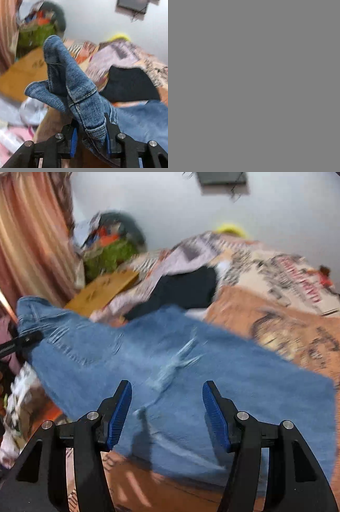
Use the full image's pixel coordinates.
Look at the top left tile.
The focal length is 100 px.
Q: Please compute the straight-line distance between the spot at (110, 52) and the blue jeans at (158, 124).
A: The blue jeans at (158, 124) lies at a distance from the spot at (110, 52) of about 53.6 cm.
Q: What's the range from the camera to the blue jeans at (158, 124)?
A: From the viewpoint of this photo, the blue jeans at (158, 124) is 20.1 cm away.
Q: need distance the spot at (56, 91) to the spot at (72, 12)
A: The distance of the spot at (56, 91) from the spot at (72, 12) is about 158.4 cm.
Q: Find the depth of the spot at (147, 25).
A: In this image, the depth of the spot at (147, 25) is roughly 108.6 cm.
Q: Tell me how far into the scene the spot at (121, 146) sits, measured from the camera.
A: Along the camera's viewing axis, the spot at (121, 146) is 6.4 cm out.
